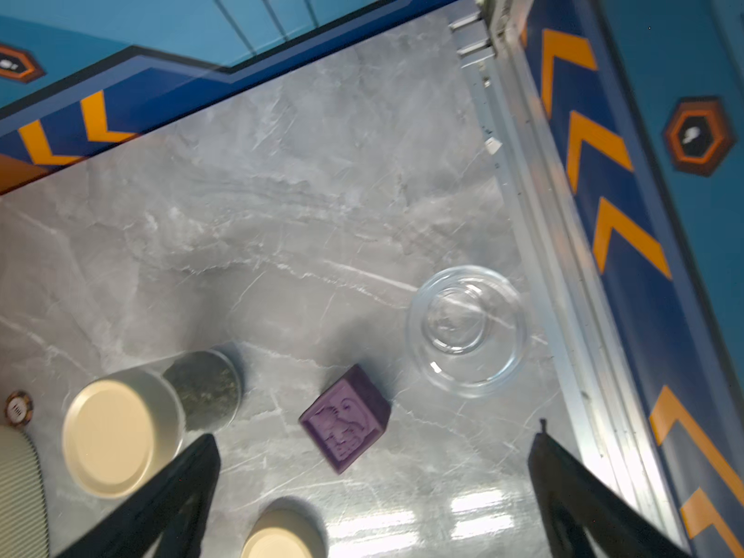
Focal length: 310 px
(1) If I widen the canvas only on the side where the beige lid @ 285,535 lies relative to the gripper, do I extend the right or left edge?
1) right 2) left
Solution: 2
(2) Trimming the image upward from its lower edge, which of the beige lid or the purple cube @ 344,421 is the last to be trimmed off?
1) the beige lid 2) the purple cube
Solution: 2
